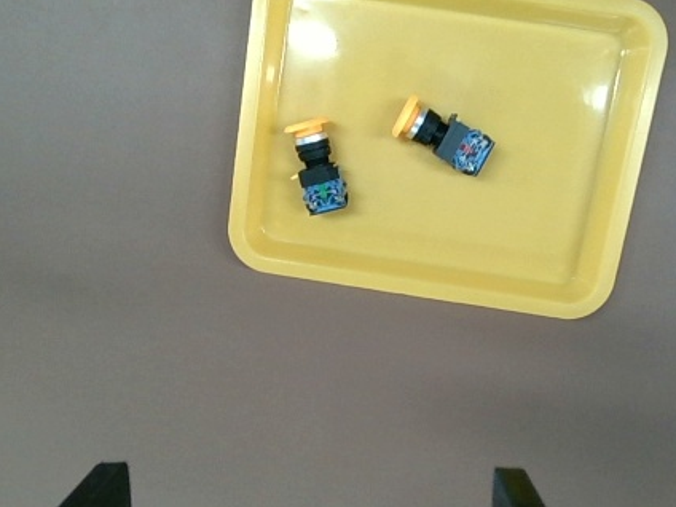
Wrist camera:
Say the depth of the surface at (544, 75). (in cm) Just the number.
51.8

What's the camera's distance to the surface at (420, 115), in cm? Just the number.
50.2

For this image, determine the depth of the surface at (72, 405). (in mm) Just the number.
609

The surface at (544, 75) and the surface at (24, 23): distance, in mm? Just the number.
456

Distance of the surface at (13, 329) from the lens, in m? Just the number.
0.602

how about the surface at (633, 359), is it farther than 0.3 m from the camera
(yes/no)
yes

